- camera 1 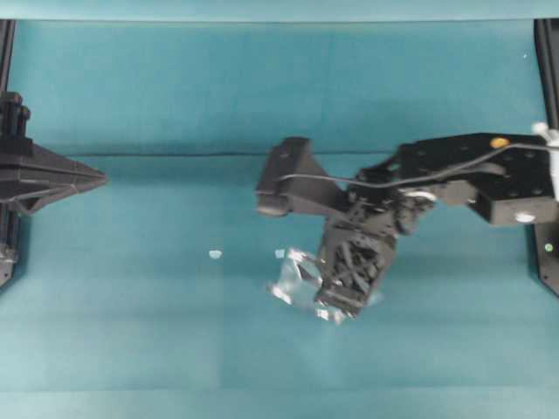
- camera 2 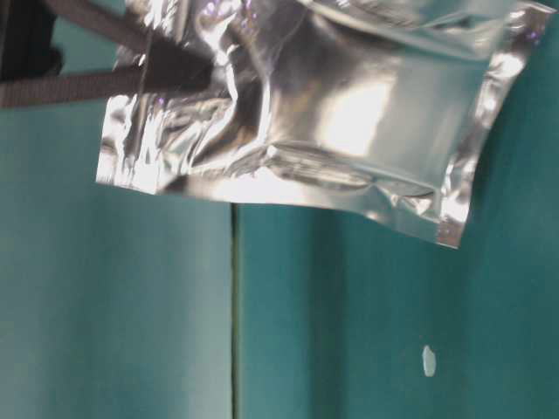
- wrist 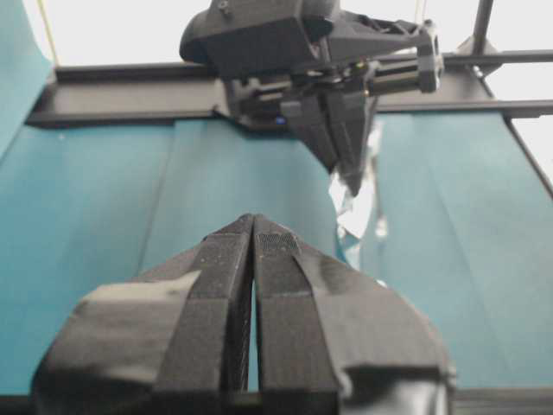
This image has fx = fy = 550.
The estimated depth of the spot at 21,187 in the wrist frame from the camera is 711 mm.
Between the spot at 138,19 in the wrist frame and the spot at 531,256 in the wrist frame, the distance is 1187 mm.
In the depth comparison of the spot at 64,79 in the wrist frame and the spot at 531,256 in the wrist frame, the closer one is the spot at 531,256 in the wrist frame.
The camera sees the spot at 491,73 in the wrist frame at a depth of 903 mm.
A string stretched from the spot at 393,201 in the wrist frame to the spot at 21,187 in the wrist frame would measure 472 mm.
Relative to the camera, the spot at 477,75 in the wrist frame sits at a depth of 891 mm.
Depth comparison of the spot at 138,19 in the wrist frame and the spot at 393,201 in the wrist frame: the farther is the spot at 138,19 in the wrist frame.
